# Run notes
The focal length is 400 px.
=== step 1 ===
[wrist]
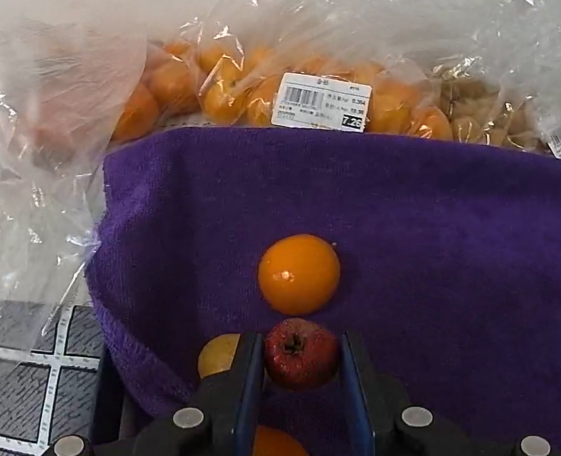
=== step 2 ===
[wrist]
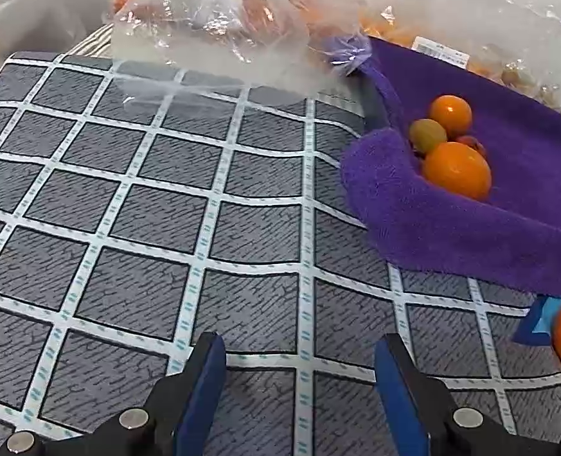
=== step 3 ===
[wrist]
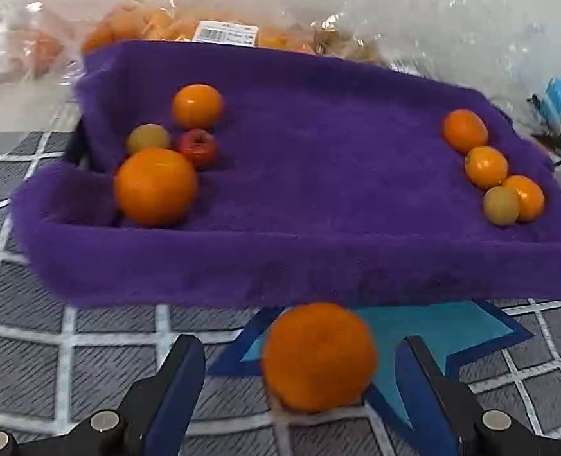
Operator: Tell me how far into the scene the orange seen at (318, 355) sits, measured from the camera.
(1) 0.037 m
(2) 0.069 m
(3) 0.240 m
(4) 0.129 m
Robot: 4
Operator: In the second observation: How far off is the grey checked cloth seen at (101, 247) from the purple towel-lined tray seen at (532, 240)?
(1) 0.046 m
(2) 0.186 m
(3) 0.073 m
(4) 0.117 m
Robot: 2
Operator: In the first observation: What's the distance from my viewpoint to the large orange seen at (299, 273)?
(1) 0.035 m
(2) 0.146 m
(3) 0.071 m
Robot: 2
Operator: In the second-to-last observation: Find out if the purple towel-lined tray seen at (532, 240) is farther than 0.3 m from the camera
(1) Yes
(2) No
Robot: 2
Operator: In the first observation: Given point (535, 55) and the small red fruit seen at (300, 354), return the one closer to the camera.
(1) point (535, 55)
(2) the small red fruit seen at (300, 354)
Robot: 2
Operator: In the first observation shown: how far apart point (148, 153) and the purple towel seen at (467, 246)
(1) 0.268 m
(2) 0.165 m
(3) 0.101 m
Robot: 2
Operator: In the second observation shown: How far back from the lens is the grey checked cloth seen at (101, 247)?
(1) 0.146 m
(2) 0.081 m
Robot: 1
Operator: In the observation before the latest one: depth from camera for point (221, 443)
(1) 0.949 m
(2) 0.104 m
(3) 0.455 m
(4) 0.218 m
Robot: 2
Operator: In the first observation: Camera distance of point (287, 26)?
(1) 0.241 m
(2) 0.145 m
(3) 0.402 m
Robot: 1
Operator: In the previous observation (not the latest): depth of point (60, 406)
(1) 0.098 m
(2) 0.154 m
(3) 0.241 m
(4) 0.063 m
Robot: 1
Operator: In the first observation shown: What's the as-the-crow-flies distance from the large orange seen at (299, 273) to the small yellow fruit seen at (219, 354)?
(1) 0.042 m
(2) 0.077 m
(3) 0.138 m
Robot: 1
